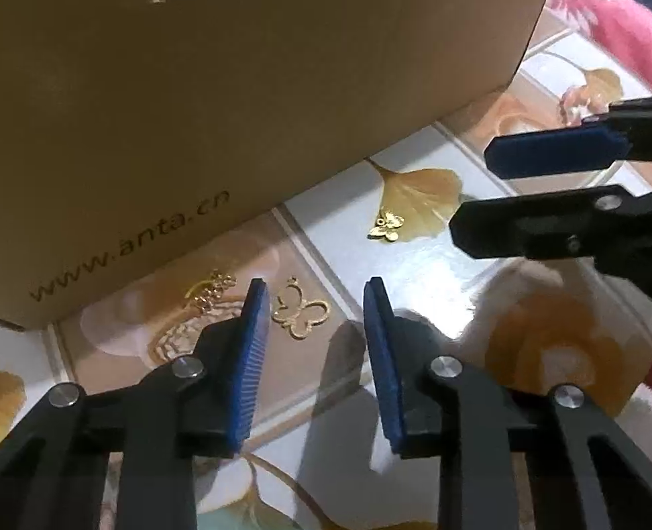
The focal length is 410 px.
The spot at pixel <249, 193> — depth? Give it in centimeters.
14.0 cm
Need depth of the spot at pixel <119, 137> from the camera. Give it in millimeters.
85 mm
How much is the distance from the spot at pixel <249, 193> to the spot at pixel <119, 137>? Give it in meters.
0.060 m
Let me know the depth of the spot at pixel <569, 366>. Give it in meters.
0.136 m
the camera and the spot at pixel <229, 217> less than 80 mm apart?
No
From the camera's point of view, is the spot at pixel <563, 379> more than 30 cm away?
No
